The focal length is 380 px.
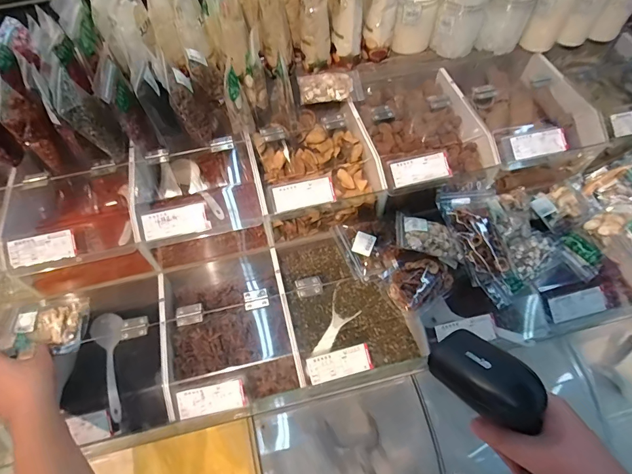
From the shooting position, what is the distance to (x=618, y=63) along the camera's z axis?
771 millimetres

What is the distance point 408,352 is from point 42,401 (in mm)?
512

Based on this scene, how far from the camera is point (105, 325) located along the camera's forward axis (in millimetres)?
686

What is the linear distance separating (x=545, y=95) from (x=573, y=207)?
0.698ft

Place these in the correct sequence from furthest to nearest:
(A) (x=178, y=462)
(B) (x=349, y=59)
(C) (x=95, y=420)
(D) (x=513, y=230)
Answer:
(A) (x=178, y=462), (B) (x=349, y=59), (D) (x=513, y=230), (C) (x=95, y=420)

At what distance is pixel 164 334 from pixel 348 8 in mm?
622

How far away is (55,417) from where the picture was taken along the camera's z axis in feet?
1.473

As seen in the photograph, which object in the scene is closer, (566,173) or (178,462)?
(566,173)

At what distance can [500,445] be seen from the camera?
13.84 inches

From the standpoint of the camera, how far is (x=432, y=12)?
0.707 meters

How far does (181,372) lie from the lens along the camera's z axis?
23.16 inches

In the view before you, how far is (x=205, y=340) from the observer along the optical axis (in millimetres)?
603

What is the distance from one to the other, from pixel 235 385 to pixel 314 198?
0.309 meters

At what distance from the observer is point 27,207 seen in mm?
691

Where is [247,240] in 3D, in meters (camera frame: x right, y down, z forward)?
(-0.117, 0.006, 0.638)

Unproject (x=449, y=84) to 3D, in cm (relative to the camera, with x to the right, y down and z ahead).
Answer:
(24.7, -28.4, 71.9)

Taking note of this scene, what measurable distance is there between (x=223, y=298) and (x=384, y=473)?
53.3cm

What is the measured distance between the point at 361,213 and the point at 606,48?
23.70 inches

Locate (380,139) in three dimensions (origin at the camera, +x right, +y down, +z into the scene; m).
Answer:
(0.115, -0.175, 0.688)

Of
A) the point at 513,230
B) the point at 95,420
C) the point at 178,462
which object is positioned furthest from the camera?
the point at 178,462

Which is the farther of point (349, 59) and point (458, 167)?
point (349, 59)

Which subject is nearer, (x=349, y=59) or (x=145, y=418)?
(x=145, y=418)

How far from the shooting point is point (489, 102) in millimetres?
720
